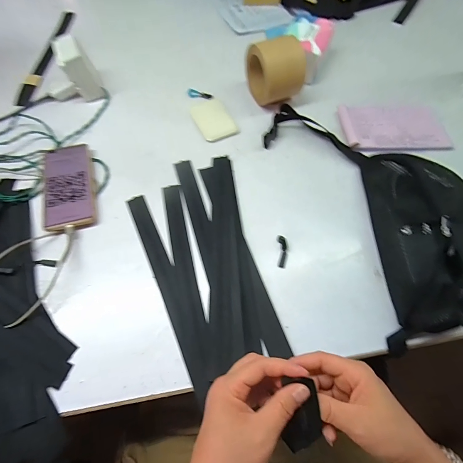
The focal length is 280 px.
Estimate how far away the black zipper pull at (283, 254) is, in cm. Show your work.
Edge pixels: (281, 235), (283, 268)
Physical span: about 5.0 cm
Apparent span = sqrt((283 - 281)^2 + (268 - 235)^2) = 33 px
Depth = focal length * physical span / apparent span = 280 * 5.0 / 33 = 42.4 cm
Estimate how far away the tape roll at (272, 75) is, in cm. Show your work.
Edge pixels: (276, 37), (276, 103)
Physical span: about 12.5 cm
Apparent span = 103 - 37 = 66 px
Depth = focal length * physical span / apparent span = 280 * 12.5 / 66 = 53.0 cm
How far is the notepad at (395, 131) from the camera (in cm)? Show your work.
Edge pixels: (341, 128), (444, 128)
Physical span: about 19.4 cm
Apparent span = 444 - 341 = 103 px
Depth = focal length * physical span / apparent span = 280 * 19.4 / 103 = 52.7 cm
